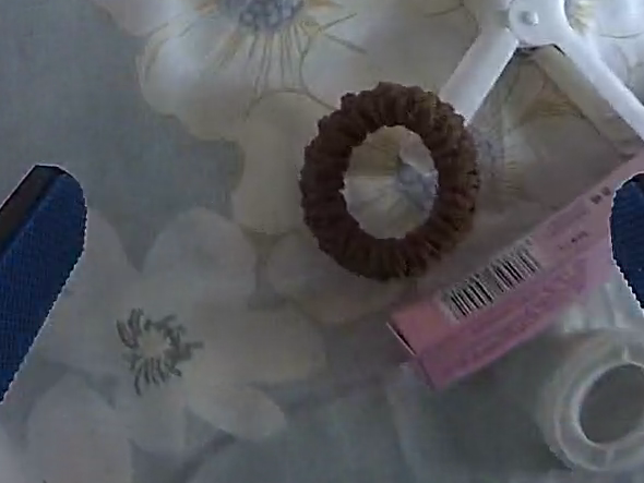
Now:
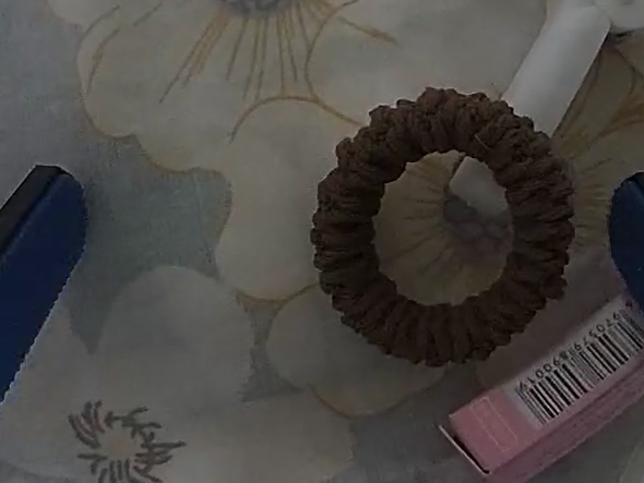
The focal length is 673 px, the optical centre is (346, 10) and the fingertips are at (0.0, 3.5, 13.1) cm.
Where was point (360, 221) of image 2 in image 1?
[334, 174]
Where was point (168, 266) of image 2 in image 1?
[197, 209]
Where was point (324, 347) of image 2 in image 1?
[308, 270]
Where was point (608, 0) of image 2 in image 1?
[519, 24]
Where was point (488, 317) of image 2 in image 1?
[423, 247]
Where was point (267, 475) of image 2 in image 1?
[262, 370]
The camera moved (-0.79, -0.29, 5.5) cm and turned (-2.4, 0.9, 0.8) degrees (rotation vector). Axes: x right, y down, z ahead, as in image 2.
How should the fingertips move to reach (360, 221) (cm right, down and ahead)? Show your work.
In image 1: (334, 174)
Lens distortion: small
Corrected for the turn = (334, 174) rotated by (2.4, -0.9, -0.8) degrees = (326, 145)
Parallax in y = 145 − 221 = -76 px
Pixels from centre = 145 − 10 = 135 px
Depth = (focal length × move down − pixels from centre × move ahead) / parallax = (673 × (-0.29) − 135 × 5.5) / (-76) = (-195.17 − 742.5) / (-76) = -937.67 / (-76) = 12.3 cm
Right of the camera ≈ 0.3 cm
Down from the camera ≈ 4.0 cm
Offset = (right, down, depth) − fingertips = (0.3, 4.0, 12.3) − (0.0, 3.5, 13.1) = (0.3, 0.5, -0.8) cm
Is that point where the fingertips would close? yes
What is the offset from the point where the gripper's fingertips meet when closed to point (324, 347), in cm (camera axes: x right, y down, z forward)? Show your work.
In image 1: (308, 270)
Lens distortion: too large to triangulate
Estimated depth ≈ 12.0 cm
Right of the camera ≈ -0.4 cm
Down from the camera ≈ 6.6 cm
Offset = (right, down, depth) − fingertips = (-0.4, 6.6, 12.0) − (0.0, 3.5, 13.1) = (-0.4, 3.1, -1.1) cm
Is that point where the fingertips would close? no
